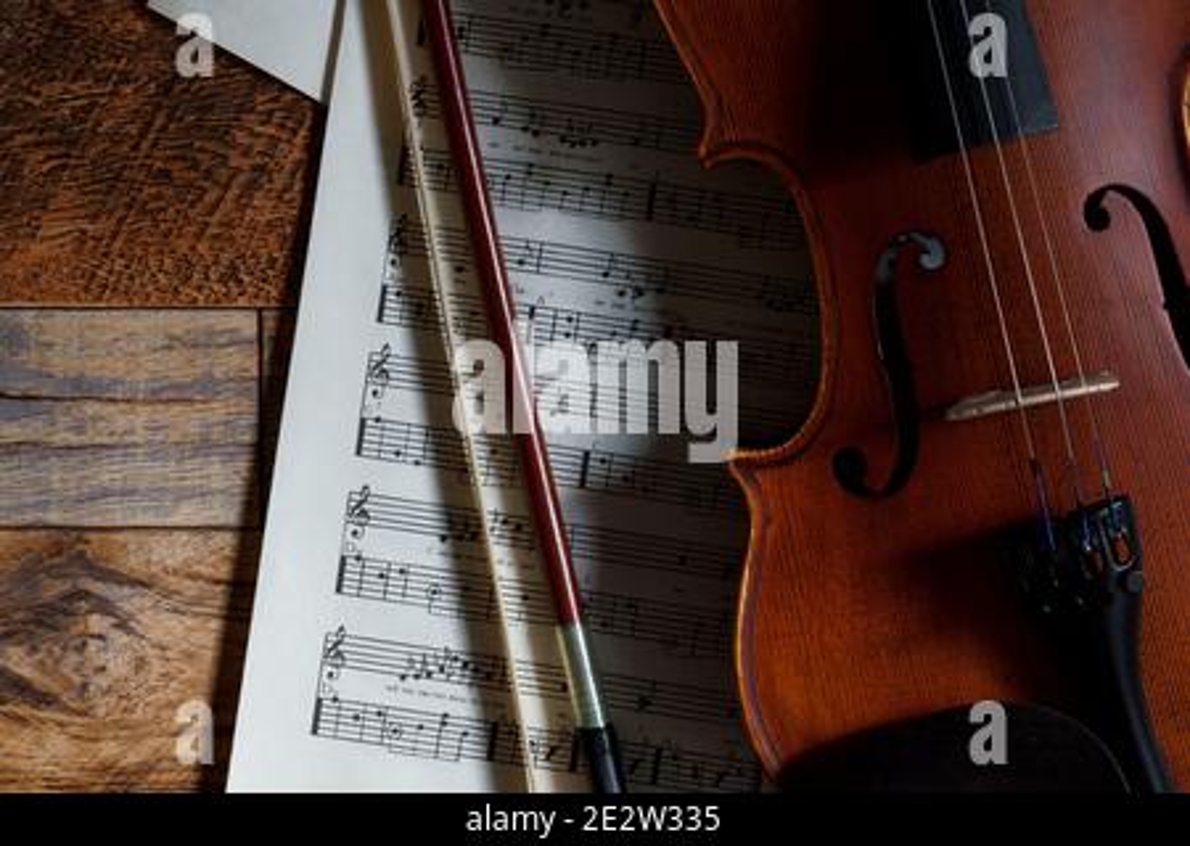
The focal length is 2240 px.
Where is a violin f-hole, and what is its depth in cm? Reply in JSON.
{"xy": [892, 371], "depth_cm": 59.6}
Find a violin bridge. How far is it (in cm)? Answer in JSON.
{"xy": [1030, 397], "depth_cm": 58.4}
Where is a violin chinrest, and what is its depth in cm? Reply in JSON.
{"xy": [953, 762], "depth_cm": 58.7}
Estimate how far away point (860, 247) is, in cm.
59.8
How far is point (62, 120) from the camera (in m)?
0.682
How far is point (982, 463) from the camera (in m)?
0.590
